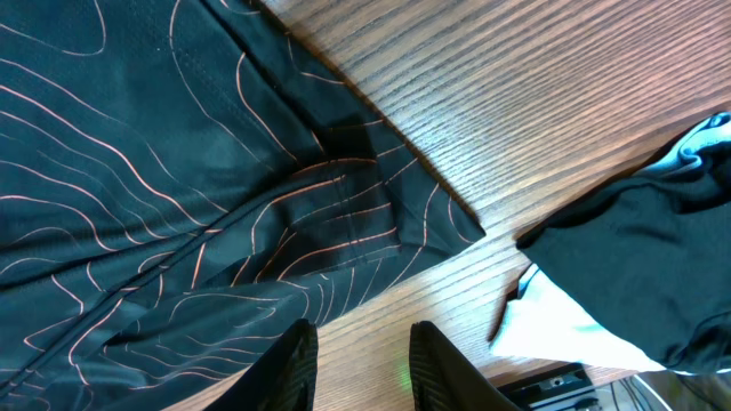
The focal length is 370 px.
**Determine the left-right offset of the fabric at (222, 203) from the fingertips. Reply in plain English.**
Estimate: 6 cm left.

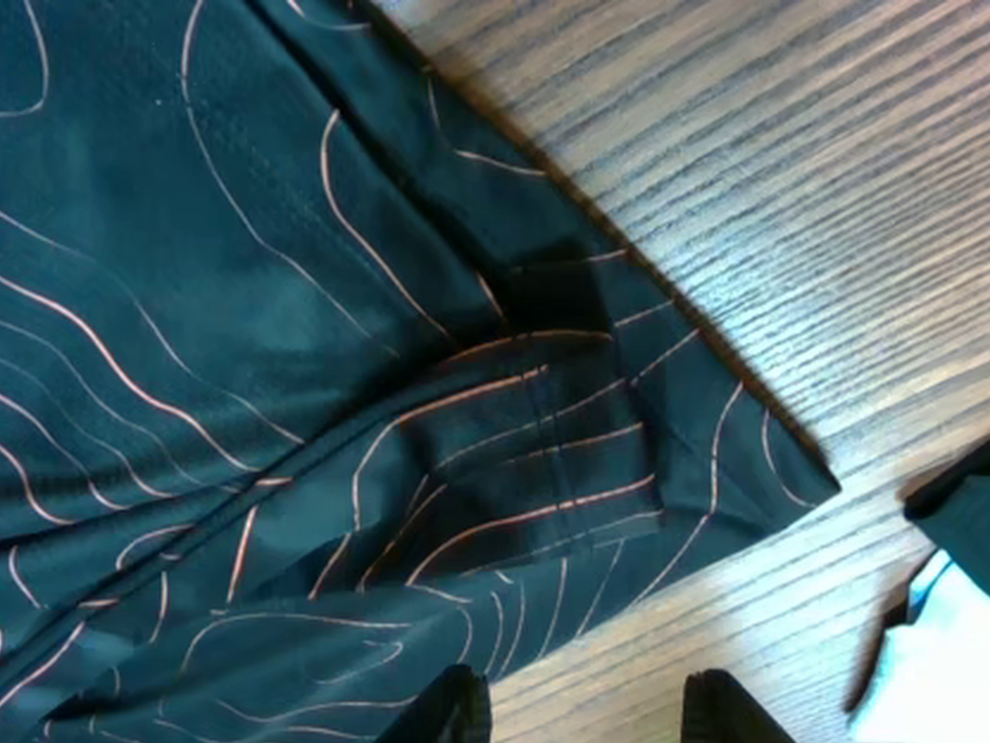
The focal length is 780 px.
**Determine the left-right offset of the cloth at (962, 663) from the fingertips. Reply in plain English.**
Estimate: 12 cm right.

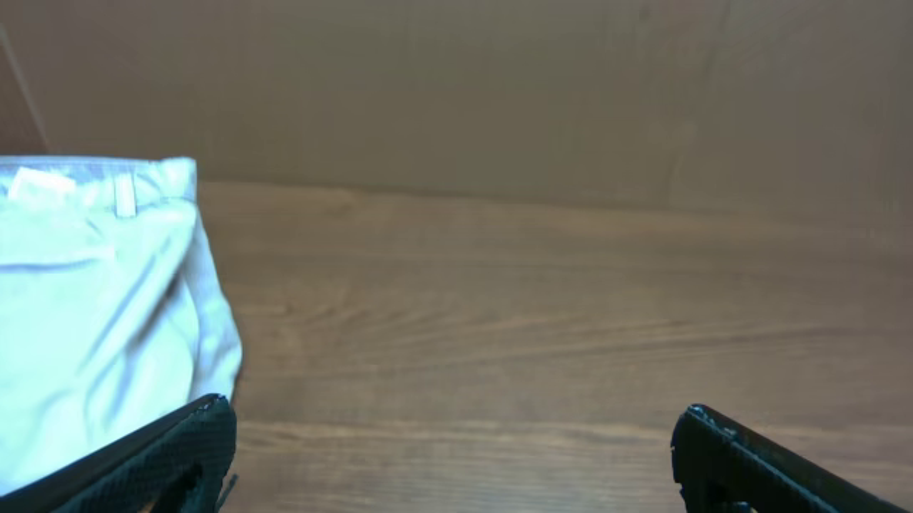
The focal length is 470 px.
**Determine the left-right offset of the cloth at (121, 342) from the fingertips. Reply in plain English.**
Estimate: 18 cm left.

